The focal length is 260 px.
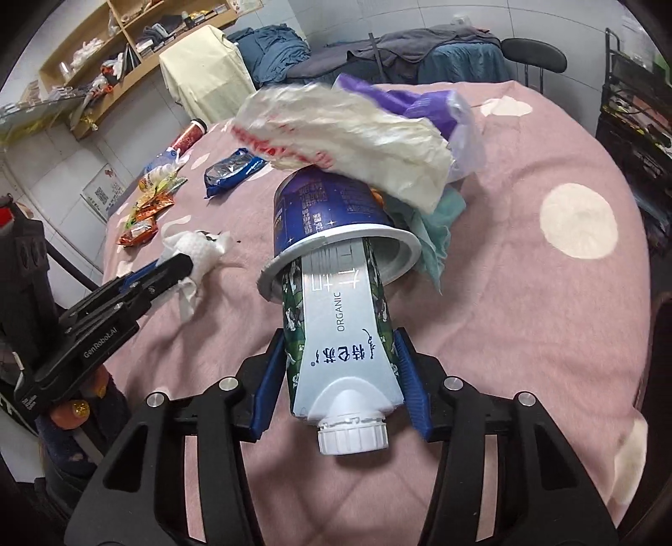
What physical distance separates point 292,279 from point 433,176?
7.9 cm

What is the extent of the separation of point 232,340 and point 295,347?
0.09m

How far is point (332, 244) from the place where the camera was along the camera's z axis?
0.11m

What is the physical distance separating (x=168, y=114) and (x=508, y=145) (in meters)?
2.27

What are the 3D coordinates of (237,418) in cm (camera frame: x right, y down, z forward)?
(-3.1, 4.5, 6.5)

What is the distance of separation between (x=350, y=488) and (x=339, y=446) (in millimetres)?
37

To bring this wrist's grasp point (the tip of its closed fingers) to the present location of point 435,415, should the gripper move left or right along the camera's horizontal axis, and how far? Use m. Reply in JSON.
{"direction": "right", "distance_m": 0.028}

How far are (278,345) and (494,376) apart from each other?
0.316 feet

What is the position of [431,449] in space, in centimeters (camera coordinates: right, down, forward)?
(4.1, 8.0, 9.1)

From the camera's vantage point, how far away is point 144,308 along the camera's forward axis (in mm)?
132

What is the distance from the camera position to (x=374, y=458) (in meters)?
0.10

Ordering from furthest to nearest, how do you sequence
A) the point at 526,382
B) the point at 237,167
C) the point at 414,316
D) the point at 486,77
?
the point at 486,77, the point at 237,167, the point at 414,316, the point at 526,382

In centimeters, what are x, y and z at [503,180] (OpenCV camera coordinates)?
(13.2, -7.4, 17.0)

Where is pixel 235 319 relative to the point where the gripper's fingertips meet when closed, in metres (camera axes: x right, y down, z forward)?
(-0.079, -0.001, 0.050)

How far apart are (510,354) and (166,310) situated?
0.30 meters

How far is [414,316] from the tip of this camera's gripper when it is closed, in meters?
0.06

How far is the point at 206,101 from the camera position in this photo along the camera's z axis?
114.0 centimetres

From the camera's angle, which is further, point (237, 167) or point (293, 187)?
point (237, 167)

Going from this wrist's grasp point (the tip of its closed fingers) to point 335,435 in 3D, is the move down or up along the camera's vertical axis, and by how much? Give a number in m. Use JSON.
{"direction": "down", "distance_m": 0.022}

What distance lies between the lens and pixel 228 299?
19.3 cm

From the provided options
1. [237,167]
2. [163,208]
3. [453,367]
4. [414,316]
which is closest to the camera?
[453,367]

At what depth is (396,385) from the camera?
91 mm

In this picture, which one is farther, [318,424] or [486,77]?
[486,77]

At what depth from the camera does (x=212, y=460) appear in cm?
4.6

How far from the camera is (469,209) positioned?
7.43 inches

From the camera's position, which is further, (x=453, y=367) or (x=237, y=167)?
(x=237, y=167)

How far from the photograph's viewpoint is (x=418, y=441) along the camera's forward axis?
0.10 m
